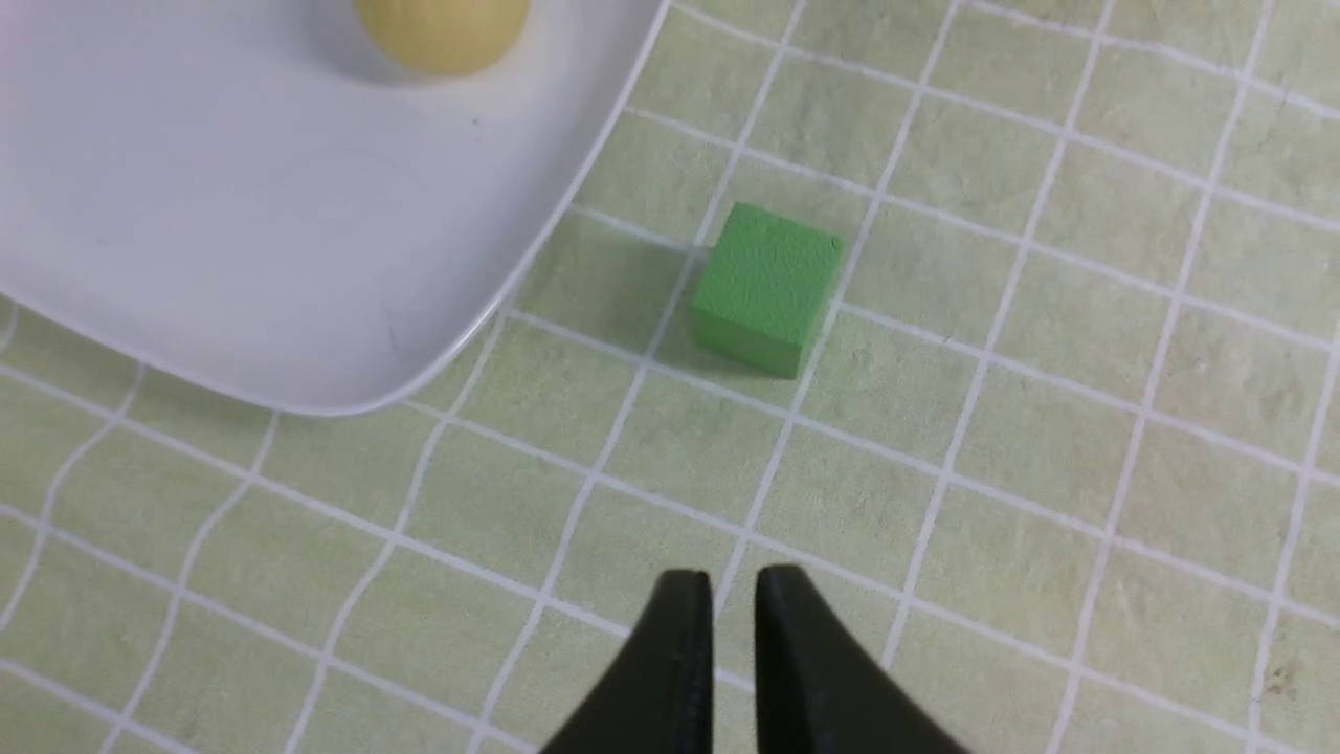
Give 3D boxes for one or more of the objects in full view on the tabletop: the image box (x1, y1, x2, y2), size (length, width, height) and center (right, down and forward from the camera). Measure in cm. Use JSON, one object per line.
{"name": "green cube", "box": [690, 203, 845, 379], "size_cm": [3.7, 3.4, 3.5], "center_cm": [2.8, -2.2, 28.0]}

